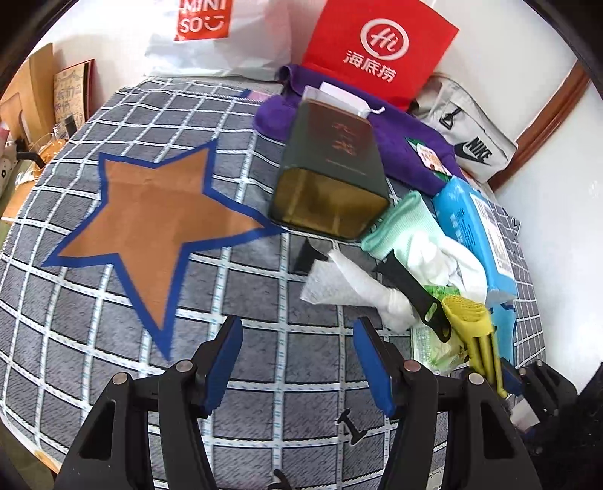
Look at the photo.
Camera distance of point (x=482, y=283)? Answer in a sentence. The distance from the camera to point (x=482, y=283) comes out to 0.171 m.
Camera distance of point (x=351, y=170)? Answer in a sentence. The distance from the camera to point (x=351, y=170) comes out to 0.146 m.
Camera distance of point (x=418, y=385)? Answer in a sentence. The distance from the camera to point (x=418, y=385) comes out to 0.063 m.
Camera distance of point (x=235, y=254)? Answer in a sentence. The distance from the camera to point (x=235, y=254) comes out to 0.161 m.
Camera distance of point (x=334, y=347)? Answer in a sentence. The distance from the camera to point (x=334, y=347) comes out to 0.151 m.
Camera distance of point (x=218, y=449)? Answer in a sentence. The distance from the camera to point (x=218, y=449) comes out to 0.100 m.
